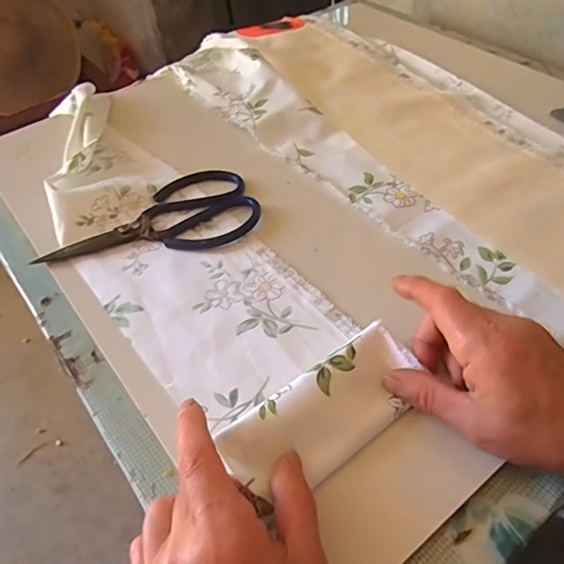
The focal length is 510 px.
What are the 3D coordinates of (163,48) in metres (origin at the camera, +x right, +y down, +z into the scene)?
(-0.411, -0.809, 1.773)

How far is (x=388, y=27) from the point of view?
768mm

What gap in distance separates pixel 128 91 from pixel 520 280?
1.702ft

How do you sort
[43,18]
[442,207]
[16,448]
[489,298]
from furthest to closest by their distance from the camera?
[43,18], [16,448], [442,207], [489,298]

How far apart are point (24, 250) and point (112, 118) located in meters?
0.217

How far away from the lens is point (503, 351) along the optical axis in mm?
278

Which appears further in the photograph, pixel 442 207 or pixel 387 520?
pixel 442 207

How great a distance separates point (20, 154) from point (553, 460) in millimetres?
574

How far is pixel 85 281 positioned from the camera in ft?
1.430

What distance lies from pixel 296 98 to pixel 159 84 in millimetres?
200

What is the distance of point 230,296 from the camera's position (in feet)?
1.360

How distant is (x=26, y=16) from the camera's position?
4.244 ft

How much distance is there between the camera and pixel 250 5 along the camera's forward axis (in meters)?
1.889

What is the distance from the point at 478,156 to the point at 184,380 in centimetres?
36.2

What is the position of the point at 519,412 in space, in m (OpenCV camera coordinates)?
(0.128, 0.070, 0.276)

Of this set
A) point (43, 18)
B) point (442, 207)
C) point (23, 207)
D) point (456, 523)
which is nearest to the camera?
point (456, 523)

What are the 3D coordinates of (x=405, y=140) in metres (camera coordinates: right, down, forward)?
(0.127, -0.145, 0.526)

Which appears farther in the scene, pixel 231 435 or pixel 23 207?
pixel 23 207

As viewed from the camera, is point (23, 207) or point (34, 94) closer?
point (23, 207)

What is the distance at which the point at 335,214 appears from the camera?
0.474 m

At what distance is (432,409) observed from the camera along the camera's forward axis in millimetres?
316

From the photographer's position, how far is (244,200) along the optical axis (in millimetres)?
483

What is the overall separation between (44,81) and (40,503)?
41.22 inches
